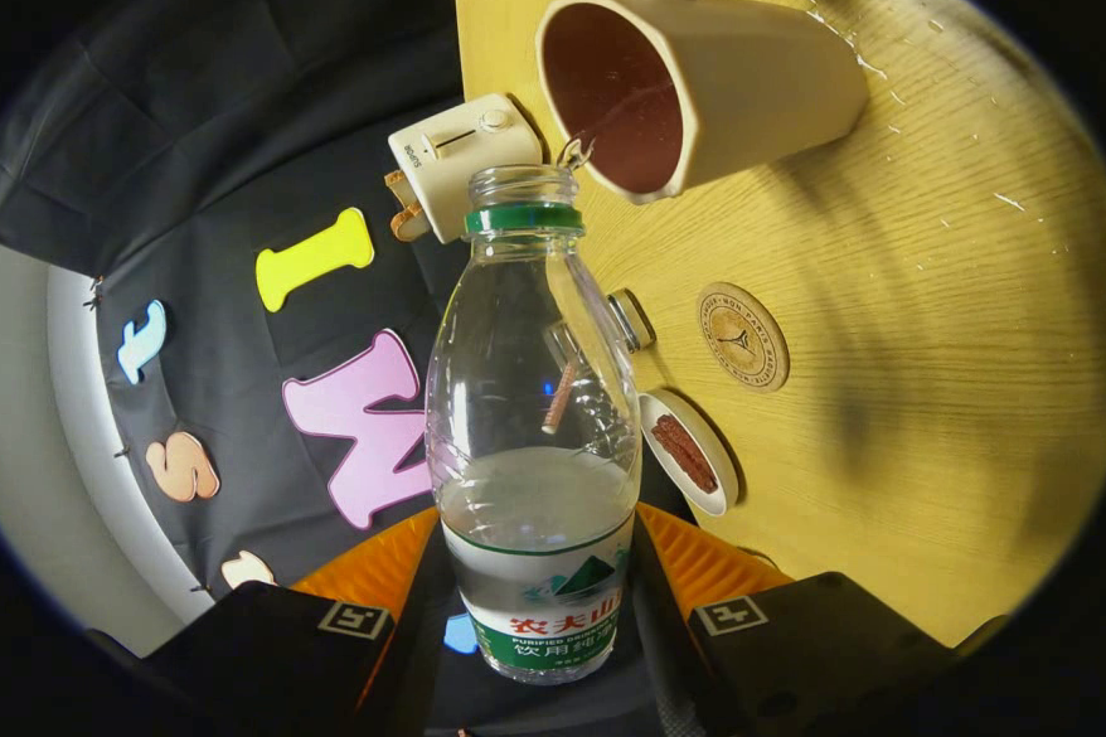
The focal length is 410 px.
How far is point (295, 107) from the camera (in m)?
0.669
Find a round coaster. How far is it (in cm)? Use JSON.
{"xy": [742, 335], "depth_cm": 29.6}
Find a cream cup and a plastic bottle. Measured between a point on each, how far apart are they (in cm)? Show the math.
Cream cup: at (724, 85), depth: about 7.4 cm
Plastic bottle: at (535, 425), depth: about 9.9 cm
Offset in the image plane: about 10.4 cm
Depth offset = 9.9 - 7.4 = 2.5 cm
Total distance = sqrt(offset in the image plane^2 + depth offset^2) = sqrt(10.4^2 + 2.5^2) = 10.7 cm
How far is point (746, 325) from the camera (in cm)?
28.2
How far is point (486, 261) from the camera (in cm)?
10.5
